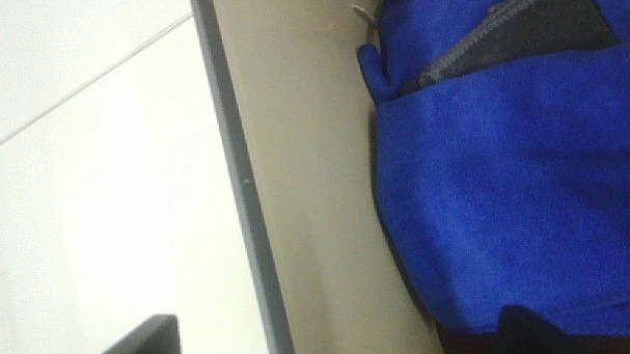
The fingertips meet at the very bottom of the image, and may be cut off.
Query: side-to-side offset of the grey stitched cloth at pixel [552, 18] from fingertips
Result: right by 13.7 cm
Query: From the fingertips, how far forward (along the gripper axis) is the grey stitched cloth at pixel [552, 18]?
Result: about 23.1 cm
